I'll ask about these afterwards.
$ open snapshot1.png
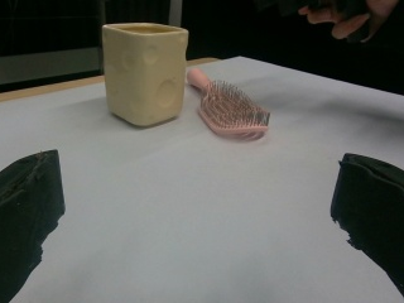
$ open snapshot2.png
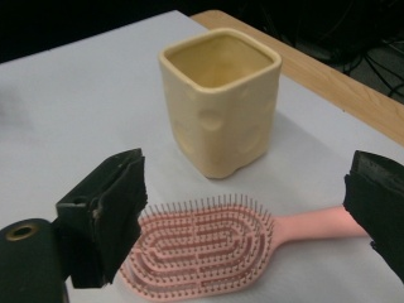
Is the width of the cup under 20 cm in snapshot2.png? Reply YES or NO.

YES

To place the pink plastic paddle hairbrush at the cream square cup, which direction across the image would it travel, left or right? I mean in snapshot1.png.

left

